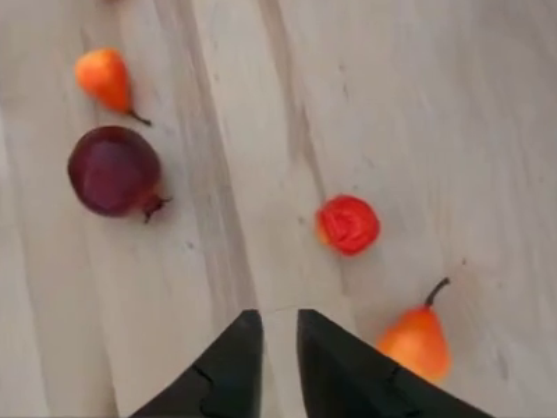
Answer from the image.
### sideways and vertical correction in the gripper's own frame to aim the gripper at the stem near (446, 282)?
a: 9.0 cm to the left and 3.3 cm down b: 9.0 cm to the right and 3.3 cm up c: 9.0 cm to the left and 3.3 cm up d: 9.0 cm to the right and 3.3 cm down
d

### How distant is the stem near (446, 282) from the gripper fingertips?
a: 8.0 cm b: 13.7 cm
b

